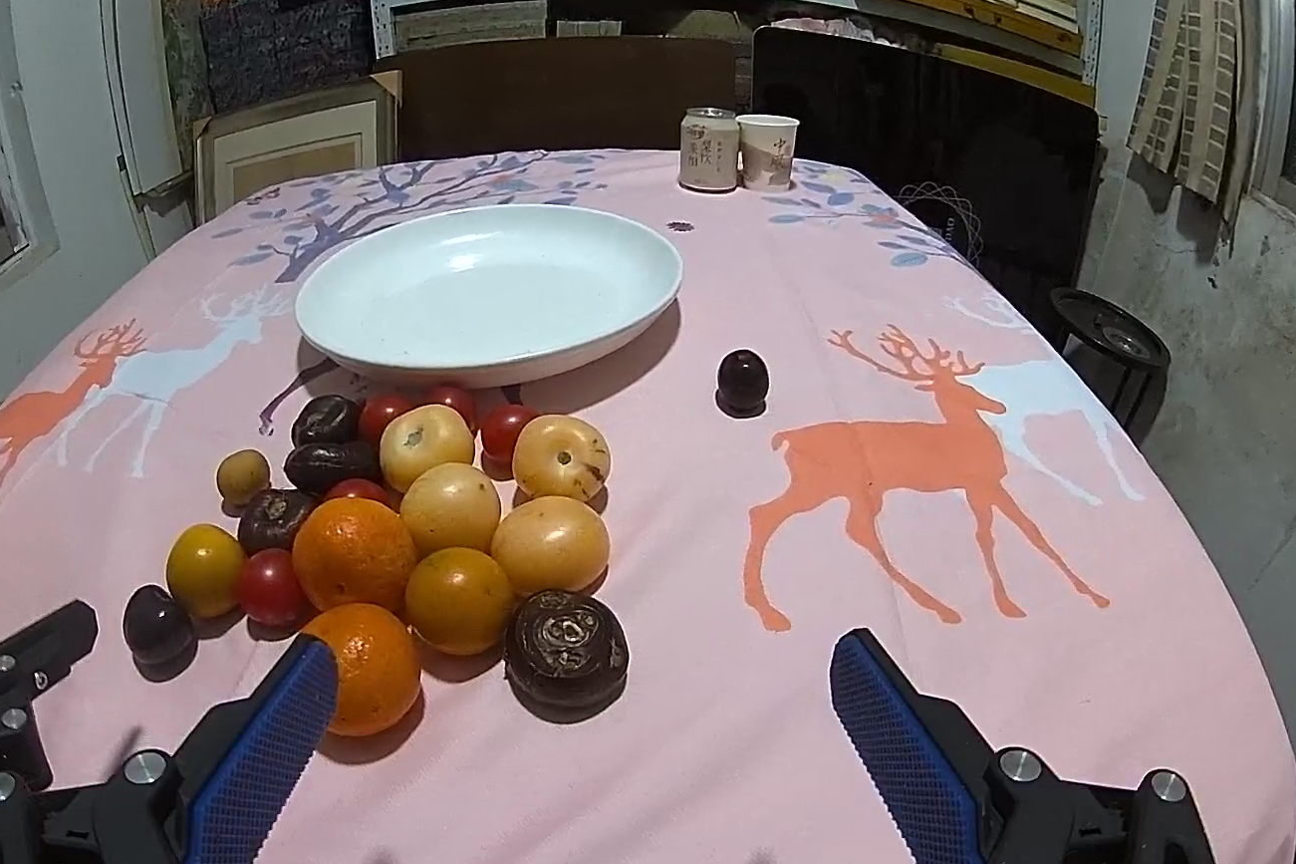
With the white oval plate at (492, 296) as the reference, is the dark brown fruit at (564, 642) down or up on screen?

down

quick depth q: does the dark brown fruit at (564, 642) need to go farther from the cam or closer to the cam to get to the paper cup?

farther

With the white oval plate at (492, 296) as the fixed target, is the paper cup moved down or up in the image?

down

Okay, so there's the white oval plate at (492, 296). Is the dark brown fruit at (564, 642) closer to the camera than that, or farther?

closer

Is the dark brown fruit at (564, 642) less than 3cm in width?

no

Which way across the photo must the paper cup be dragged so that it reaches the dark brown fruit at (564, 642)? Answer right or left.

left

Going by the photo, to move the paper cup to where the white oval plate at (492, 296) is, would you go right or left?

left

